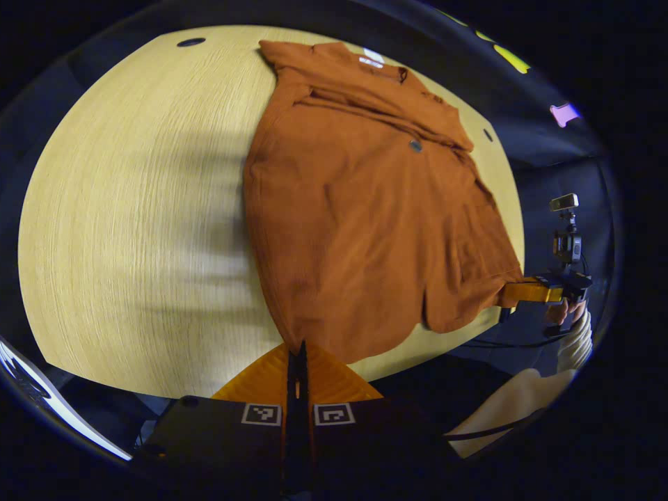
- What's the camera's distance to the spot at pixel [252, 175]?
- 0.158 m
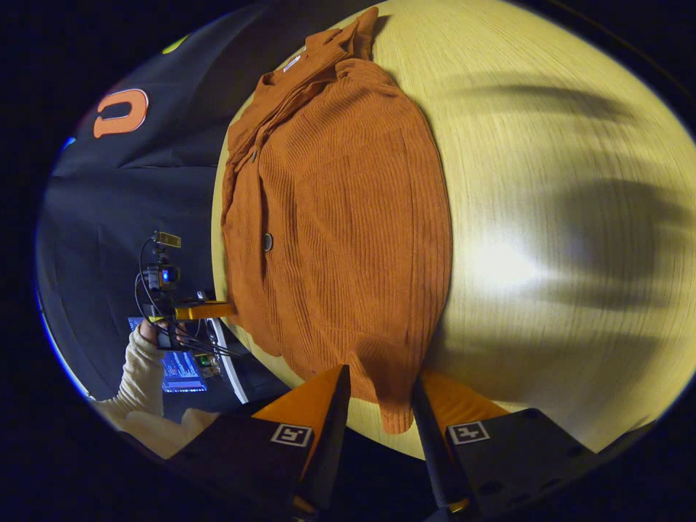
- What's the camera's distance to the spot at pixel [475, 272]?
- 0.104 m
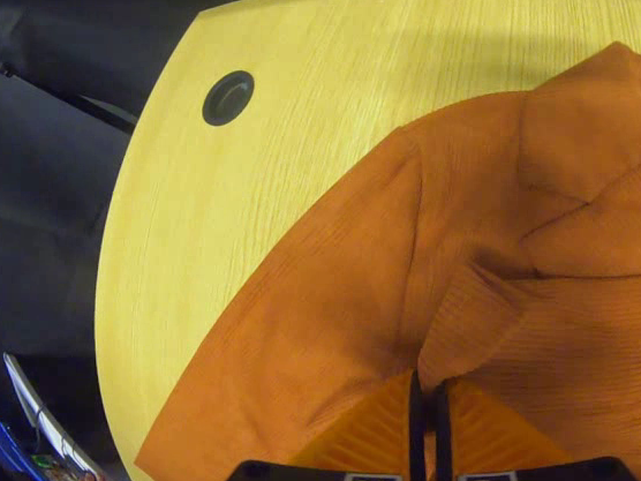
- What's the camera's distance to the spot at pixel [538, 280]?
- 0.148 m
